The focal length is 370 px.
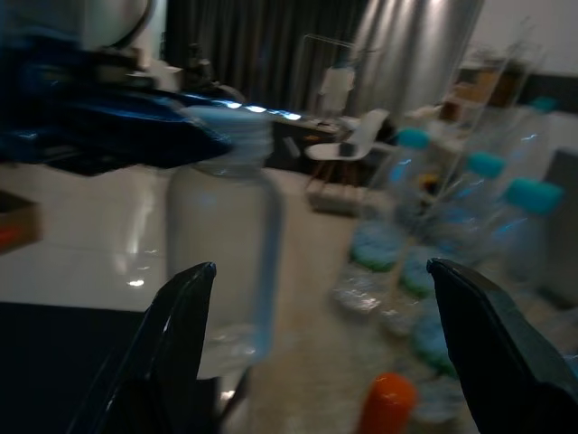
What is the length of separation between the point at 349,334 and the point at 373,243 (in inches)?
4.04

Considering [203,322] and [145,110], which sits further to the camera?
[145,110]

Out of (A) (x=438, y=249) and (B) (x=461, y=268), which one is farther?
(A) (x=438, y=249)

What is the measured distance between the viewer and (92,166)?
0.153 meters

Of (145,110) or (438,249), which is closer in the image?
(145,110)

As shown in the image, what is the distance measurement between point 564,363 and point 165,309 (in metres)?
0.078

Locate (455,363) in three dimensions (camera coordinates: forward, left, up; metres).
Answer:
(0.091, -0.043, -0.038)

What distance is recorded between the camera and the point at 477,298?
80 millimetres

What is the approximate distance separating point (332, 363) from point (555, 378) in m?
0.316

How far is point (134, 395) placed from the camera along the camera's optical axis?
0.206 feet

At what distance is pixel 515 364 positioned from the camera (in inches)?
2.59

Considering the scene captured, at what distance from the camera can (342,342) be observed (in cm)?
38.0

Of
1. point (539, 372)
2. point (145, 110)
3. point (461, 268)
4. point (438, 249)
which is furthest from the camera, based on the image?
point (438, 249)

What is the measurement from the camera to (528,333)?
0.070 metres

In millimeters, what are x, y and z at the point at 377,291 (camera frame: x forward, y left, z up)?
(415, -103, -91)

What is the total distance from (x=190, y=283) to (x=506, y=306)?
2.88 inches

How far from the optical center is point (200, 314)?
0.095 meters

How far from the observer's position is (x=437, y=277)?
0.101 meters

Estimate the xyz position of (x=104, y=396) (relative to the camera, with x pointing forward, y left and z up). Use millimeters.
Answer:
(61, 31, -31)

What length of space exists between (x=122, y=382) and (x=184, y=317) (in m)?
0.021

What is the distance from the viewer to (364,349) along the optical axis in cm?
37.3

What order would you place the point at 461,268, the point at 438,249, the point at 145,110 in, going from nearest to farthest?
1. the point at 461,268
2. the point at 145,110
3. the point at 438,249
